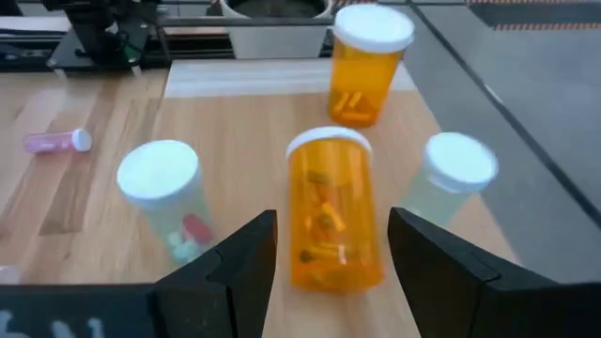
- Suppose the gripper picks items starting from the bottom of the frame and working up. Which of the white cap near 374,28 or the pale teal bottle near 460,167 does it pick first? Answer in JSON.
- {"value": "the pale teal bottle"}
- If the gripper closed right now aiming at the pale teal bottle near 460,167, on which side of the pale teal bottle near 460,167, from the camera's view, would the gripper close, right or left? Answer in JSON.
- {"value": "left"}
- To crop the pale teal bottle near 460,167 out of the photo while keeping the white cap near 374,28, which edge should you trim from: top or bottom? Answer in JSON.
- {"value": "bottom"}
- Placing a thin print of this photo face up on a lightbox and looking down, which side would the pale teal bottle near 460,167 appear on: right or left? Answer in JSON.
- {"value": "right"}
